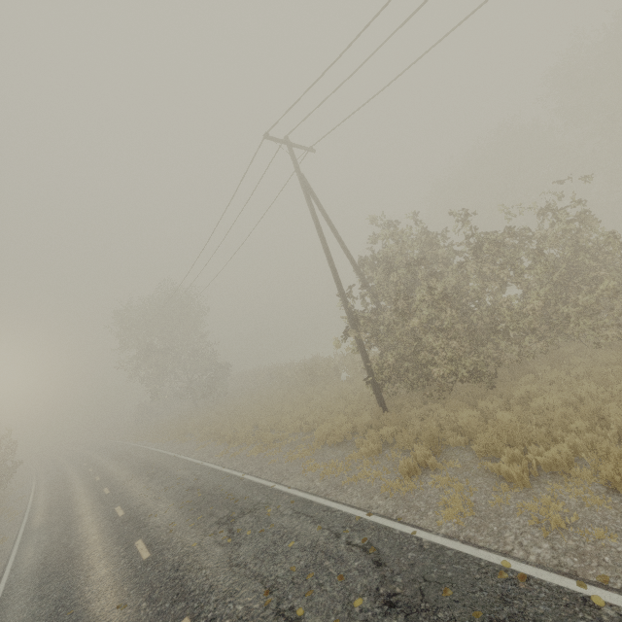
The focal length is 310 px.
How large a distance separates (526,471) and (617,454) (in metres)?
1.54

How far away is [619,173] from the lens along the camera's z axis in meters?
27.6

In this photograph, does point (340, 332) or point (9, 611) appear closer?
point (9, 611)

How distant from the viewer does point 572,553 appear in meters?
4.58

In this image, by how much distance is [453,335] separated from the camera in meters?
10.2

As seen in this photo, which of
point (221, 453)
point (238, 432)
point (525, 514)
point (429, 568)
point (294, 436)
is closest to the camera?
point (429, 568)

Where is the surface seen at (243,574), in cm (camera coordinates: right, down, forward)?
(-140, 546, 644)

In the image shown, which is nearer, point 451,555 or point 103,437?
point 451,555

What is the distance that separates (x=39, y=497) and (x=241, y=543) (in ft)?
79.4

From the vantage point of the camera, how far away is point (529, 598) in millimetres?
4086

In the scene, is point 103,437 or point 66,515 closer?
point 66,515

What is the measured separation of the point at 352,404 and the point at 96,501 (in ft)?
44.9

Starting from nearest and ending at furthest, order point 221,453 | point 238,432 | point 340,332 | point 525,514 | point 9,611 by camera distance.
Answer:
point 525,514 → point 9,611 → point 221,453 → point 238,432 → point 340,332

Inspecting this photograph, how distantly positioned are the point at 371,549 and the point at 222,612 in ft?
9.70

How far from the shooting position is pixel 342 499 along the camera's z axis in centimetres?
807

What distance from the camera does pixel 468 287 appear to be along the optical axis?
11023mm

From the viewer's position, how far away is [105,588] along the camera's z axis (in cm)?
788

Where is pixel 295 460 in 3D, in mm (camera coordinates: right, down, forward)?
(-566, 5606, 11688)

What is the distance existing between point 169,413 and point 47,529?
89.6ft

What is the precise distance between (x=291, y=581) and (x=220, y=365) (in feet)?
98.4

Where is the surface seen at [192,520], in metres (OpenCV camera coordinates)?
(-3.65, 6.47, 9.61)

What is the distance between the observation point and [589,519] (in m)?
5.01
